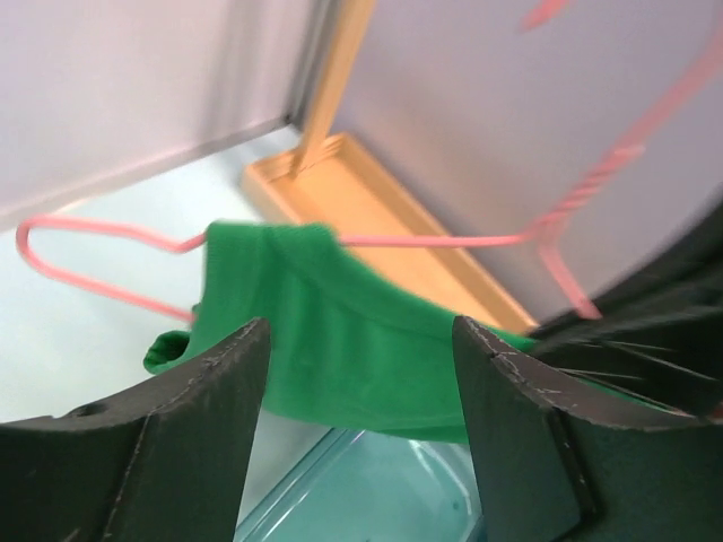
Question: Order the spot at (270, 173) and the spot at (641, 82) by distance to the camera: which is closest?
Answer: The spot at (641, 82) is nearer.

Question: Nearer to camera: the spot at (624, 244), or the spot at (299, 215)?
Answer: Pretty sure it's the spot at (624, 244).

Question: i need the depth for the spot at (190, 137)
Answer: Estimated at 76.6 centimeters.

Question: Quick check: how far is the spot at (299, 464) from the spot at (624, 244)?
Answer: Straight line: 53.4 centimeters.

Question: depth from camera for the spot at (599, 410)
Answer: Its depth is about 7.2 centimeters.

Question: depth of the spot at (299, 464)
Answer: Looks like 47.2 centimeters.

